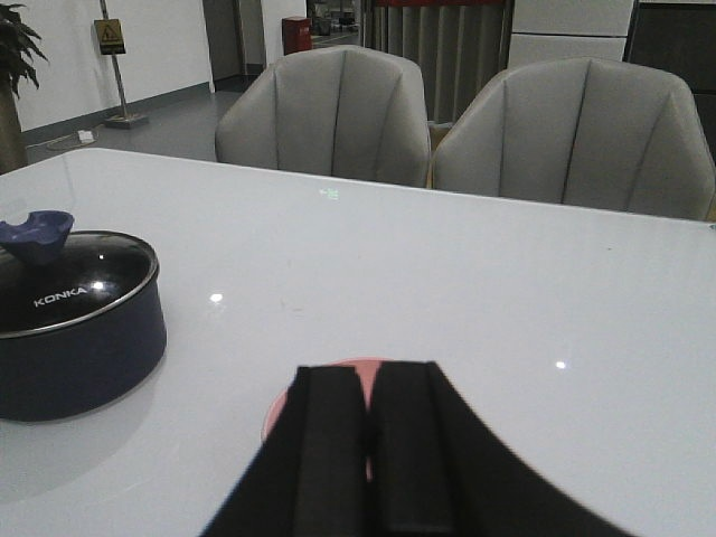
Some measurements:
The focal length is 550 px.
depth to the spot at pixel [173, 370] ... 20 inches
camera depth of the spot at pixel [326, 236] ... 29 inches
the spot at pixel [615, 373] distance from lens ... 19 inches
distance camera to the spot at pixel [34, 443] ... 17 inches
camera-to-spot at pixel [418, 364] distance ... 5 inches
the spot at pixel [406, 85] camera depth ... 45 inches
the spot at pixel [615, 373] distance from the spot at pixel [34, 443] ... 19 inches
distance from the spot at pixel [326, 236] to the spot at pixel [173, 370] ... 12 inches
